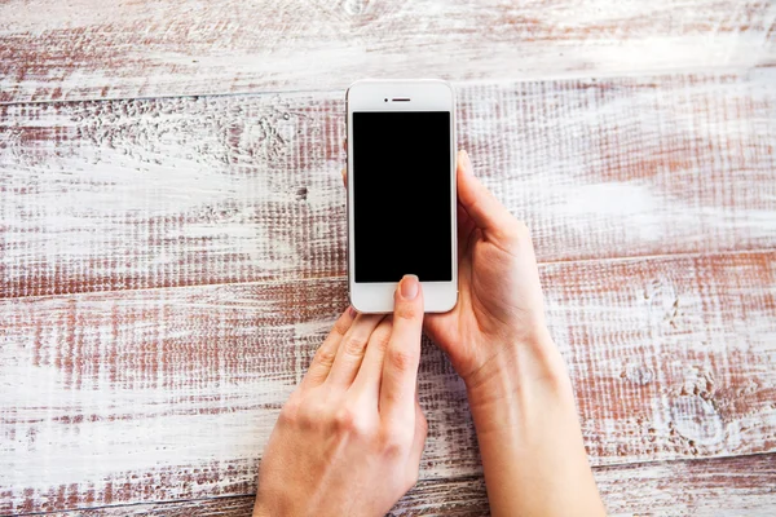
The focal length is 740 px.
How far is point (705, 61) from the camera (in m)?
0.447
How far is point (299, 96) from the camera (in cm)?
43.1
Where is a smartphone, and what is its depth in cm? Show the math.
Location: (402, 191)
Opposite edges: (392, 310), (400, 80)
Apparent size = sqrt((400 - 392)^2 + (310 - 80)^2) = 230 px
Physical size: about 12.2 cm
Distance from the camera = focal length * physical size / apparent size = 740 * 12.2 / 230 = 39.3 cm
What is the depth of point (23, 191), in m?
0.424
